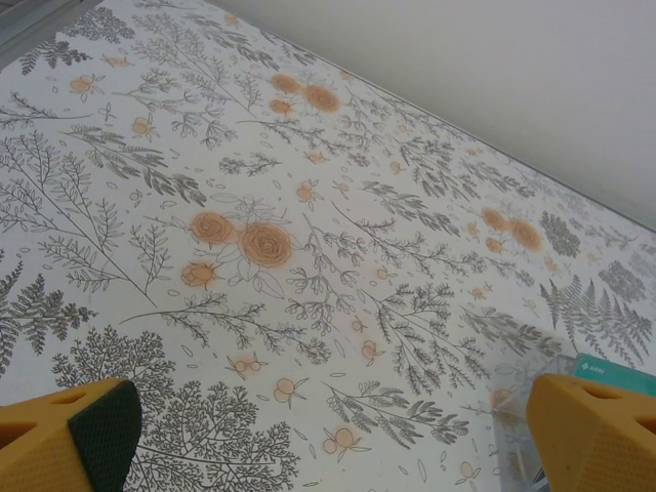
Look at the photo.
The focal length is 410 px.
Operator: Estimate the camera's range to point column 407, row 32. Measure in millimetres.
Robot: 488
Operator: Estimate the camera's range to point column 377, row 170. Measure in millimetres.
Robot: 400
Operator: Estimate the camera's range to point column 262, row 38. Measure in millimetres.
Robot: 447
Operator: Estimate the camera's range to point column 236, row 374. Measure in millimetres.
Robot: 246
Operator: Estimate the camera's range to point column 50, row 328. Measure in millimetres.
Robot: 221
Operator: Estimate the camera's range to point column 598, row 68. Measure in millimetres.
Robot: 473
